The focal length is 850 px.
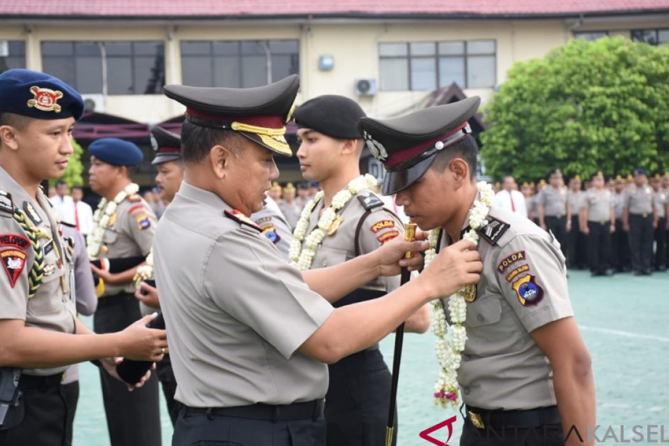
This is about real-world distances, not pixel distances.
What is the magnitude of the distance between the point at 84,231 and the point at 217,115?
18.8 m

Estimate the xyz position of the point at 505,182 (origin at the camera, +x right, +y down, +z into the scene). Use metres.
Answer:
(4.14, -0.98, 20.60)

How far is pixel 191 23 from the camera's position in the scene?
30260 millimetres

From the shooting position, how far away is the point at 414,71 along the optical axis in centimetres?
3159

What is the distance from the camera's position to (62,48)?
30040mm

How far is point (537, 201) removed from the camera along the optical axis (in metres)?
22.5

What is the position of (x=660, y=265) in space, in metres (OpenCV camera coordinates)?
(7.99, 1.04, 20.89)

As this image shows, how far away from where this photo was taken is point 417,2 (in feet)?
104

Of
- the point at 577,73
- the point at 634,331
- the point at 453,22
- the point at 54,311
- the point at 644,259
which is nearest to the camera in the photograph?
the point at 54,311

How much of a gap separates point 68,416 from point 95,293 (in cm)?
105

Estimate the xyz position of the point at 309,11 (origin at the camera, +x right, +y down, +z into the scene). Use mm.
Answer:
(-908, -7658, 30839)

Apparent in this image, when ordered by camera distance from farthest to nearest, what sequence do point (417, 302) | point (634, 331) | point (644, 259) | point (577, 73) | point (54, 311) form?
1. point (577, 73)
2. point (644, 259)
3. point (634, 331)
4. point (54, 311)
5. point (417, 302)

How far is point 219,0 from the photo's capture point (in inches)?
1242

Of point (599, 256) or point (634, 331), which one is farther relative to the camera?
point (599, 256)

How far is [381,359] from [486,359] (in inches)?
56.5

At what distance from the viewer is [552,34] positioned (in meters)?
32.0

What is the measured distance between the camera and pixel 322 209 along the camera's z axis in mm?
5035

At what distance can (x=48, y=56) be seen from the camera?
3001 cm

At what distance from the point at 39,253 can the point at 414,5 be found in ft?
97.1

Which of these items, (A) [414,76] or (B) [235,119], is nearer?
(B) [235,119]

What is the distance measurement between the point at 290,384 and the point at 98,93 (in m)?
29.0

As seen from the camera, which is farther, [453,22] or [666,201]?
[453,22]

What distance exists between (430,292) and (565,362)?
0.53m
